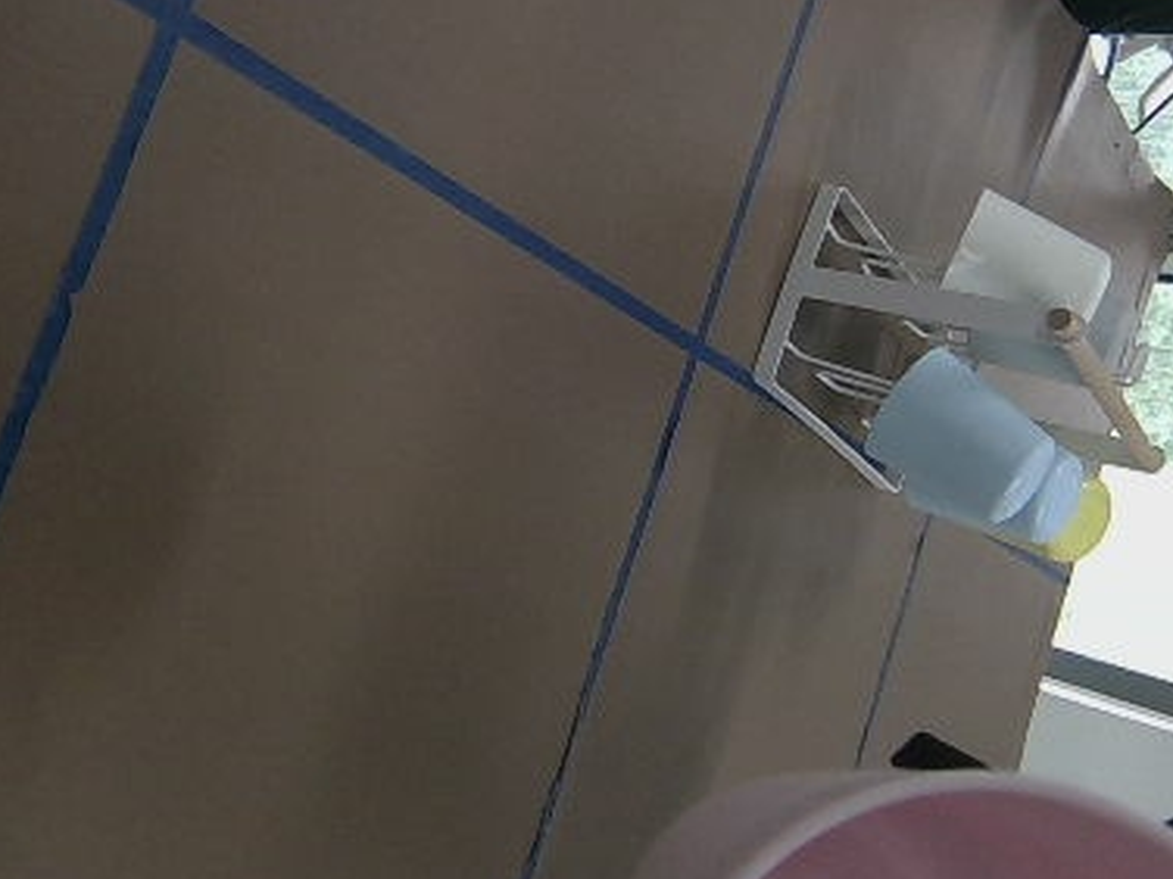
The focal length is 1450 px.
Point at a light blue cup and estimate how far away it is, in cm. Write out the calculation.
Pixel: (971, 459)
Edge pixels: (889, 392), (1026, 506)
Apparent size = √((1026 - 889)² + (506 - 392)²) = 178 px
Physical size ≈ 9.8 cm
Distance = focal length × physical size / apparent size = 1450 × 9.8 / 178 = 79.8 cm
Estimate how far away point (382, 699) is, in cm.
65.4
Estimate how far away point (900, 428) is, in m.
0.818
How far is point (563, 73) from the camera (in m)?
0.673
